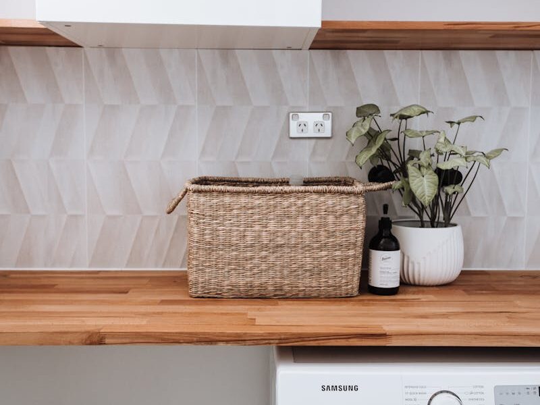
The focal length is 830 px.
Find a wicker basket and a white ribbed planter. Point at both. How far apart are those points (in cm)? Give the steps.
Wicker basket: pixel (274, 235), depth: about 199.3 cm
White ribbed planter: pixel (428, 253), depth: about 209.0 cm
Offset in the image plane: about 39.5 cm
Depth offset = 209.0 - 199.3 = 9.7 cm
Straight-line distance = sqrt(offset in the image plane^2 + depth offset^2) = sqrt(39.5^2 + 9.7^2) = 40.7 cm
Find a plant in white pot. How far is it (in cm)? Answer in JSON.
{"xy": [422, 187], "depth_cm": 199.4}
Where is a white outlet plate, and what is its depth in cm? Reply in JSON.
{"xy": [311, 125], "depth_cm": 227.0}
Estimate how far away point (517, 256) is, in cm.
232.4
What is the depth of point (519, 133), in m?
2.292
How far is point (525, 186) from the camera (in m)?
2.306
